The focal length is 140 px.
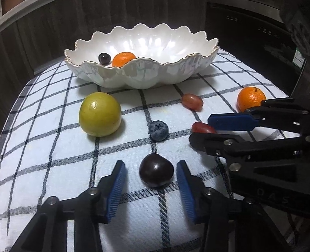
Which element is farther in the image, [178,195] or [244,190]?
[178,195]

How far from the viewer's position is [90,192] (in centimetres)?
7.2

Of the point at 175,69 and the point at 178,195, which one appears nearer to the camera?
the point at 178,195

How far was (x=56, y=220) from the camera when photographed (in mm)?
48

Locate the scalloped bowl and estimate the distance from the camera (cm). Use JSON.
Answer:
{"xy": [143, 75], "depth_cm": 15.6}

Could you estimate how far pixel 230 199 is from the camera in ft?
0.221

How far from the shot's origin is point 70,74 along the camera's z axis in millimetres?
271

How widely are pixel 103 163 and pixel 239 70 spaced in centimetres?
31.5

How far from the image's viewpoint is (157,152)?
140mm

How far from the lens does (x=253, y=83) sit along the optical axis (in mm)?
225

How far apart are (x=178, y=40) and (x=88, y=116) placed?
29.3 cm

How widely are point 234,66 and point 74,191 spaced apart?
1.194ft

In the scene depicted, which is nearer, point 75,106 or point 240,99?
point 240,99

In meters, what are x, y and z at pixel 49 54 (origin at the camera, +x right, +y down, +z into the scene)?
(-0.525, -0.360, 0.510)

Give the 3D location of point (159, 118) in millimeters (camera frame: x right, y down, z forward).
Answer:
(6, -9, 173)

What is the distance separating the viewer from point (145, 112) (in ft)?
0.599

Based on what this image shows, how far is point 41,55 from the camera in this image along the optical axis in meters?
0.490

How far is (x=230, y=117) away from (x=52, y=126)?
0.739 feet
